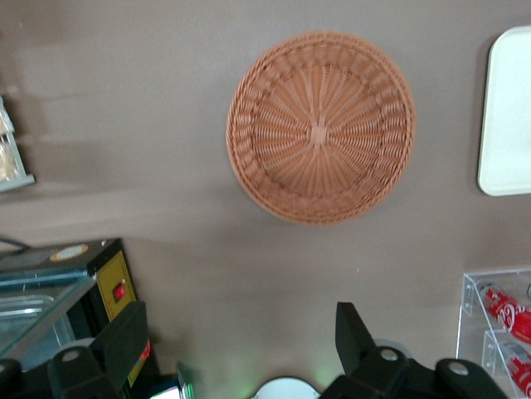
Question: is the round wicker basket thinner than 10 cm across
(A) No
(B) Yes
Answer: A

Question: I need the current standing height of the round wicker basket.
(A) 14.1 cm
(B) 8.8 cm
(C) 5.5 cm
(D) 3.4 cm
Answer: C

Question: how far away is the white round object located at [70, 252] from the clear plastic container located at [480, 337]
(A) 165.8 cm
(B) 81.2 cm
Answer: B

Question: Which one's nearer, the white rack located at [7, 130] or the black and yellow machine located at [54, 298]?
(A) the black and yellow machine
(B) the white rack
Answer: A

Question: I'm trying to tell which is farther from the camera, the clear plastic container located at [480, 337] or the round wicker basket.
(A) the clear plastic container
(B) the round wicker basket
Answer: A

